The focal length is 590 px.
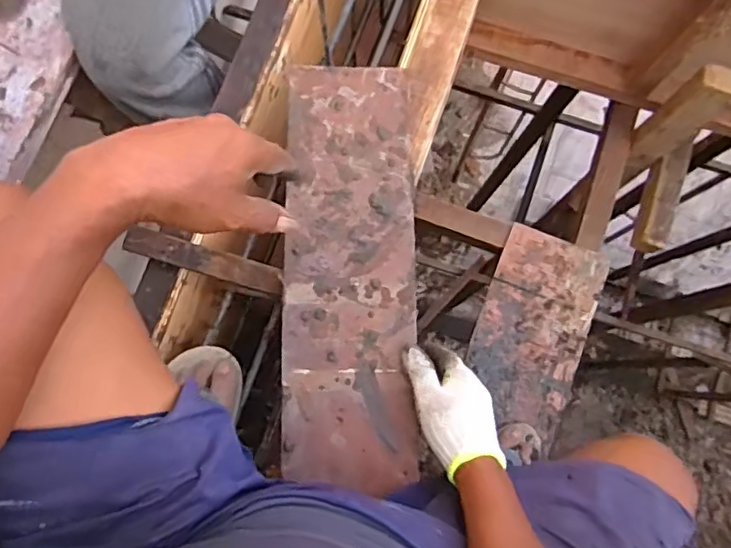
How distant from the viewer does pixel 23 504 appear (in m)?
0.367

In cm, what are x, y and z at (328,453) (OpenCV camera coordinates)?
(-3.9, 18.8, 61.5)

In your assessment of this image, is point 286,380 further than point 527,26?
No

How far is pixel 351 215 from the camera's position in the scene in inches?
26.69

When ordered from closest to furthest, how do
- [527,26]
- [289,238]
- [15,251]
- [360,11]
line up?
[15,251]
[289,238]
[360,11]
[527,26]

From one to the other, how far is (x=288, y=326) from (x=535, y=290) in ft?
2.036

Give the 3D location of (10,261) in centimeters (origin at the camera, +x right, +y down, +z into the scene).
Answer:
(-19.0, -0.7, 31.1)

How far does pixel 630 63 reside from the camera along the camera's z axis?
113.9 centimetres

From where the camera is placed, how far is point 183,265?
67.9 cm

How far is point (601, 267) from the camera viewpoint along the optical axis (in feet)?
3.610

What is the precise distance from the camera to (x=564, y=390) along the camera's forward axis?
3.519 feet

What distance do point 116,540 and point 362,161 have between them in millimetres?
458

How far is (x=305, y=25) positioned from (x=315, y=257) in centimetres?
38.8

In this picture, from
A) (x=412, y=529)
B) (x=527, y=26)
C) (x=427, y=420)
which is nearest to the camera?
(x=412, y=529)

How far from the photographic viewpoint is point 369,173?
67.7cm

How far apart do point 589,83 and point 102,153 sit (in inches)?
43.31

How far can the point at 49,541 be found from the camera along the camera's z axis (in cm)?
37.7

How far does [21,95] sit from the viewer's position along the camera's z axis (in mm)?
694

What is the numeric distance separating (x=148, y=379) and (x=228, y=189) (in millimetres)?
151

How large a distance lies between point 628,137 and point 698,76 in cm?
19.5

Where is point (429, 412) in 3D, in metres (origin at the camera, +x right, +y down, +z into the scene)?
(0.063, 0.137, 0.581)

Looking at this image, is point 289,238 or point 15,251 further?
point 289,238

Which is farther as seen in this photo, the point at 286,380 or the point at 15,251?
the point at 286,380
